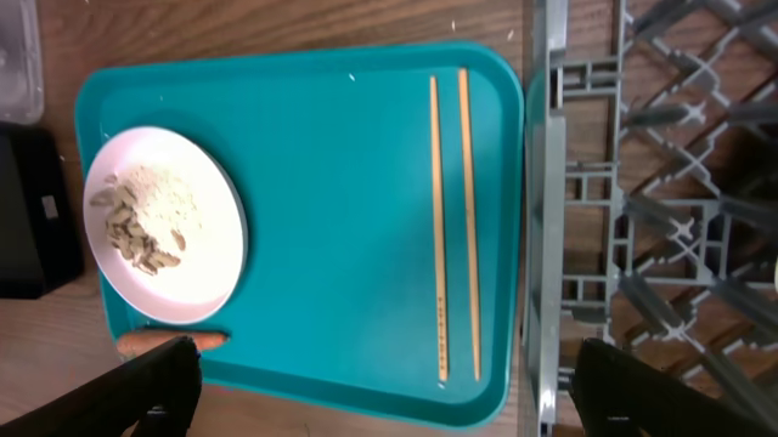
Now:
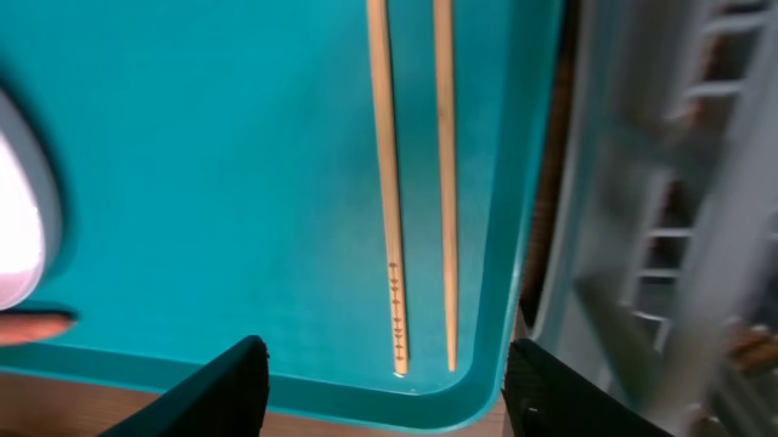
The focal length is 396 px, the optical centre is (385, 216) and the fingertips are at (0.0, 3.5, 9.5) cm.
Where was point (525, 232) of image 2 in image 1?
[514, 278]
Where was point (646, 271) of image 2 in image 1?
[586, 303]
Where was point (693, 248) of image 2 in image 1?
[610, 288]
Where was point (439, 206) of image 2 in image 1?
[467, 264]
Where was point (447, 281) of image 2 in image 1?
[473, 312]
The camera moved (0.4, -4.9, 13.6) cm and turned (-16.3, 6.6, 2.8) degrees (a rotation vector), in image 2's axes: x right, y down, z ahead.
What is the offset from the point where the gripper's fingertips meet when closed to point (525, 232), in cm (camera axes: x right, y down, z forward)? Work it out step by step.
In image 1: (514, 278)
Lens distortion: small
Without the rotation = (514, 278) rotated by (16.3, -6.6, -2.8) degrees = (465, 159)
Parallax in y = 159 - 232 = -73 px
Pixels from centre = 159 - 216 = -57 px
Depth = (focal length * move down - pixels from centre * move ahead) / parallax = (396 * (-4.9) - (-57) * 13.6) / (-73) = (-1940.4 - (-775.2)) / (-73) = -1165.2 / (-73) = 16.0 cm
Right of the camera = (x - centre x) * depth / focal length = (525 - 385) * 16.0 / 396 = 5.7 cm
Down from the camera = (y - centre y) * depth / focal length = (232 - 216) * 16.0 / 396 = 0.6 cm
From the fingertips = (right, down, depth) - fingertips = (5.7, 0.6, 16.0) - (0.0, 3.5, 9.5) = (5.7, -2.9, 6.5) cm
Between the fingers? no
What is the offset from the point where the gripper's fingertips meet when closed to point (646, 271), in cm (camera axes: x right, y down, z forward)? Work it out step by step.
In image 1: (586, 303)
Lens distortion: small
Without the rotation = (586, 303) rotated by (16.3, -6.6, -2.8) degrees = (530, 179)
Parallax in x = 530 - 646 = -116 px
Pixels from centre = 530 - 385 = 145 px
Depth = (focal length * move right - pixels from centre * move ahead) / parallax = (396 * 0.4 - 145 * 13.6) / (-116) = (158.4 - 1972) / (-116) = -1813.6 / (-116) = 15.6 cm
Right of the camera = (x - centre x) * depth / focal length = (646 - 385) * 15.6 / 396 = 10.3 cm
Down from the camera = (y - centre y) * depth / focal length = (271 - 216) * 15.6 / 396 = 2.2 cm
From the fingertips = (right, down, depth) - fingertips = (10.3, 2.2, 15.6) - (0.0, 3.5, 9.5) = (10.3, -1.3, 6.1) cm
Between the fingers? no
